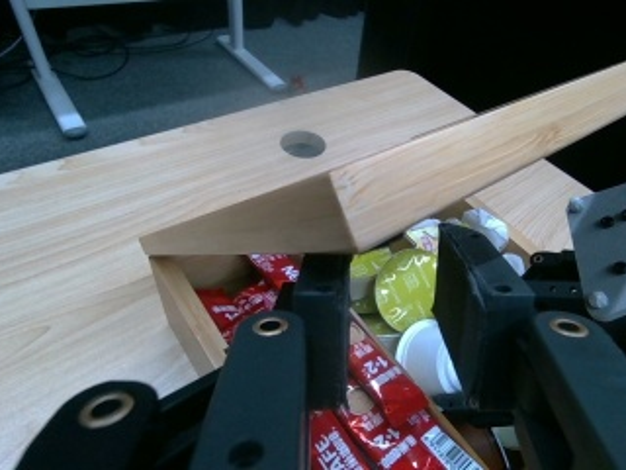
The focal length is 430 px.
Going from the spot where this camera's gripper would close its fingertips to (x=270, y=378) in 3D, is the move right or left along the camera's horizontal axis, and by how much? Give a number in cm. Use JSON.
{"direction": "left", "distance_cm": 2.6}

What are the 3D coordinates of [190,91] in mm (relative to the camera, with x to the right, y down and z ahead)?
(-485, -578, 1754)

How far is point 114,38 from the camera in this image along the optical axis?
1.969 meters

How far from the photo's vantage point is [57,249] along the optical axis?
1.140 ft

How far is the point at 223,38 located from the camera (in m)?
2.061

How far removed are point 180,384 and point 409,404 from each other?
0.156m

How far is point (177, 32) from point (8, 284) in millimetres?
2073

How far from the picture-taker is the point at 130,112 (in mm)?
1606

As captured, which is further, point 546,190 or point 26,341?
point 546,190

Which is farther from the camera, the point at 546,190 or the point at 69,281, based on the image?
the point at 546,190

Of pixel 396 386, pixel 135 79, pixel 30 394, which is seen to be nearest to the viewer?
pixel 396 386

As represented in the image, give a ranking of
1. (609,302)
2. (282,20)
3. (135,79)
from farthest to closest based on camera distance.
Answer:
(282,20), (135,79), (609,302)

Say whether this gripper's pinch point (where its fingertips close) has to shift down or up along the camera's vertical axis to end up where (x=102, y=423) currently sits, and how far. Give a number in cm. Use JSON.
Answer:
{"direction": "down", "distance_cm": 1.7}

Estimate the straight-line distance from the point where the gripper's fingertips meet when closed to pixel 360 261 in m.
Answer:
0.156

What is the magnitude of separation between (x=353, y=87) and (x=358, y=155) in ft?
0.495

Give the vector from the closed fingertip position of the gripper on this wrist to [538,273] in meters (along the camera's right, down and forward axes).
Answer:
(0.103, 0.013, 0.108)

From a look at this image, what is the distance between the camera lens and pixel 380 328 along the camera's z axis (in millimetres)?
261

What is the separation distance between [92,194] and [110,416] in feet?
1.227

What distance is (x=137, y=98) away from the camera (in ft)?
5.499

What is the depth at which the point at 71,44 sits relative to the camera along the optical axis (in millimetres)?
1890

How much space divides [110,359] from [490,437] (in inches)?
9.51

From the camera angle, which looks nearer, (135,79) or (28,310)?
(28,310)

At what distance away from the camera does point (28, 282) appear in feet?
1.066

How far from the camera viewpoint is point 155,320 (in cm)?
31.3

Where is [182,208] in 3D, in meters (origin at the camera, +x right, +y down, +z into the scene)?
(-0.114, -0.024, 0.390)

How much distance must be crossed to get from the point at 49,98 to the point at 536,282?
1.721 metres

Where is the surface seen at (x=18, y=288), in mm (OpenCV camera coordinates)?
(-208, 38, 321)
